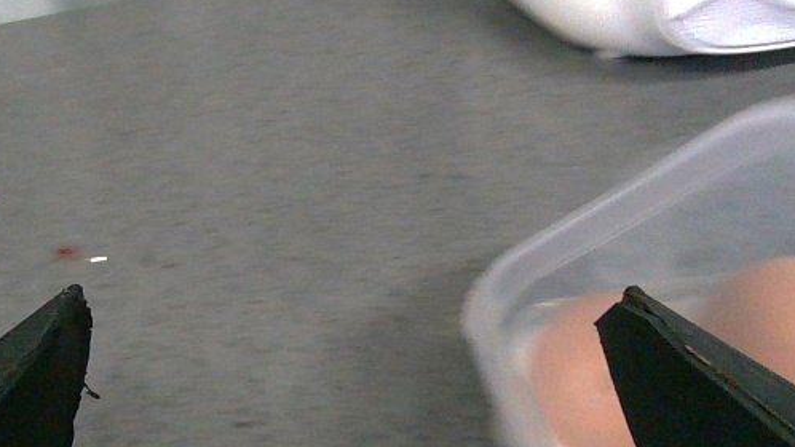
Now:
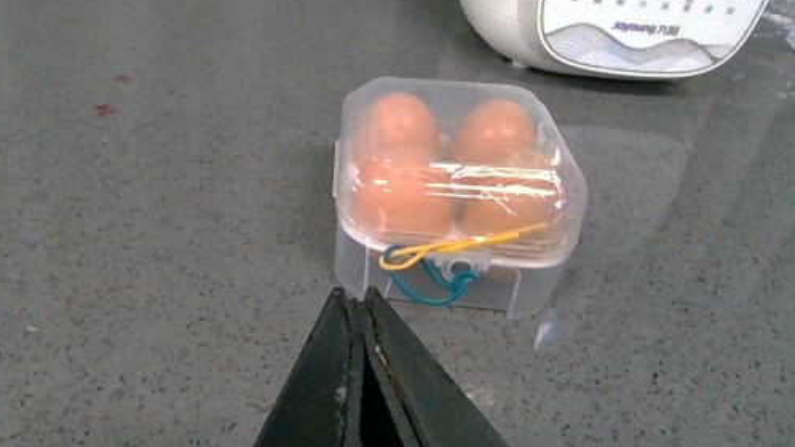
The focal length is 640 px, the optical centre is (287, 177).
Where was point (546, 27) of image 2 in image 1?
[671, 10]
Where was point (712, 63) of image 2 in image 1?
out of view
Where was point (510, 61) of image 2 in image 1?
[594, 51]
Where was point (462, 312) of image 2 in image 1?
out of view
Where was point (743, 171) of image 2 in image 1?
out of view
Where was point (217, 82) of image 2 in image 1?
[209, 211]
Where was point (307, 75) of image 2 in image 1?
[332, 158]
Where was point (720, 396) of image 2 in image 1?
out of view
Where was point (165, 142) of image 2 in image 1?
[171, 385]
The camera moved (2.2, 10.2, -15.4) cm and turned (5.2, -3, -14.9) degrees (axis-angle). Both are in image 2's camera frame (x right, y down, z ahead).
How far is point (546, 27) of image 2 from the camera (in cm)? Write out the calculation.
Same point in image 1: (671, 10)
Lens distortion: small
With the camera's turn undone = (671, 10) rotated by (-5.2, 3, 14.9) degrees = (736, 176)
Disparity in x = 736 − 546 = 190 px
Pixels from centre = 736 − 287 = 449 px
Depth = (focal length × move right − pixels from centre × move ahead) / disparity = (640 × 2.2 − 449 × (-15.4)) / 190 = (1408 − (-6914.6)) / 190 = 8322.6 / 190 = 43.8 cm
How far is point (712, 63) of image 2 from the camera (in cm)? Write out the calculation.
Same point in image 1: out of view, so can't triangulate
Estimated depth ≈ 43.7 cm
